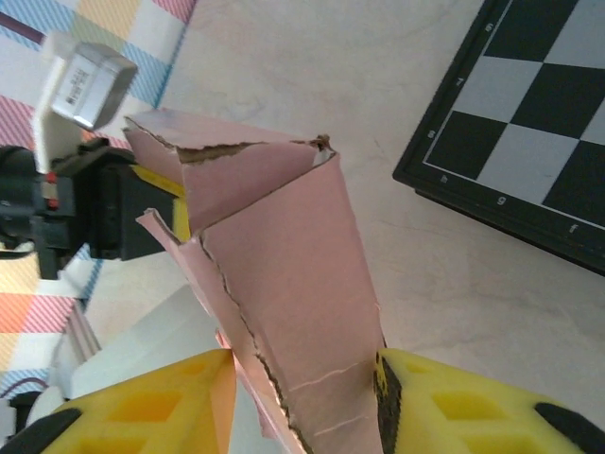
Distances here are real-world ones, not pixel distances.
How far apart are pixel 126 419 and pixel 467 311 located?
246 mm

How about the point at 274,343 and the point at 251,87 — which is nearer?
the point at 274,343

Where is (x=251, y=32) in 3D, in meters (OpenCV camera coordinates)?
(-0.067, -0.282, 0.533)

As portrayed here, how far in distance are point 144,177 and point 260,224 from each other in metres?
0.18

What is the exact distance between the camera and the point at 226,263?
7.3 cm

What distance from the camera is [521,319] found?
238mm

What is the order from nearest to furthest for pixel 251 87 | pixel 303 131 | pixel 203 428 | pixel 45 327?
pixel 203 428
pixel 303 131
pixel 251 87
pixel 45 327

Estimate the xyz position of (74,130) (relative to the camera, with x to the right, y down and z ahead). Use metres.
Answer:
(-0.140, -0.062, 0.231)

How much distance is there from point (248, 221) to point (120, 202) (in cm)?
18.6

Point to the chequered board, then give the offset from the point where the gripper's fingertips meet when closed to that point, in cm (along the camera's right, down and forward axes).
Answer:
(528, 123), offset (13.7, -9.8, 12.8)

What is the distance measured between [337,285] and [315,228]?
0.01 m

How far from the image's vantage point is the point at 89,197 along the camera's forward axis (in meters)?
0.22

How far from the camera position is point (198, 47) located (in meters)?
0.64

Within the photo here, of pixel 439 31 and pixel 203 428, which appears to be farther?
pixel 439 31

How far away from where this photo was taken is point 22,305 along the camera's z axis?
72.8 centimetres

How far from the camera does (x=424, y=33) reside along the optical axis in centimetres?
33.3

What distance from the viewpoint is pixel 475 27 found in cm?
25.6

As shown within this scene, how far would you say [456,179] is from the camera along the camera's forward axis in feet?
0.80
